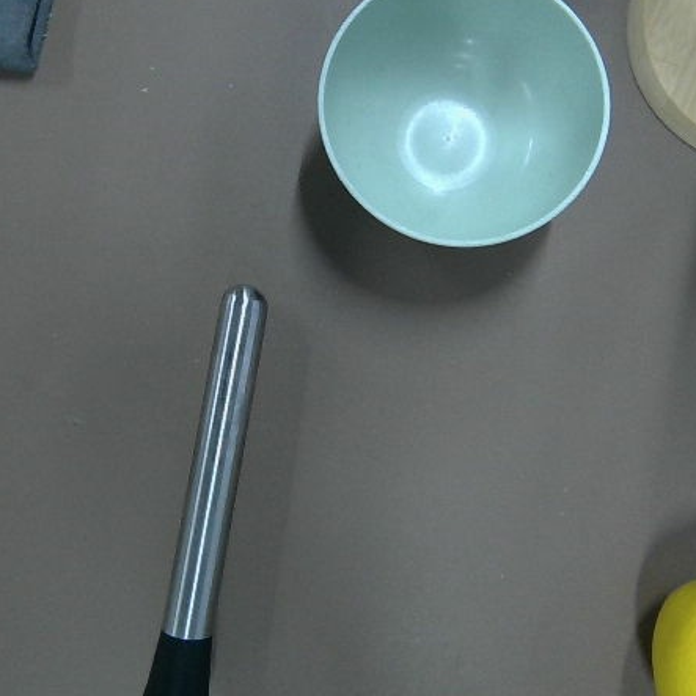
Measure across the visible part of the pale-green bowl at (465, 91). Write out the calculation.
True span ≈ 13.2 cm
Edges: (319, 105), (608, 105)
Apparent span = 608 - 319 = 289 px
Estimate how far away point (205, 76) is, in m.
0.39
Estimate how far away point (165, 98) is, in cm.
39.2
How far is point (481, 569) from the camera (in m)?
0.37
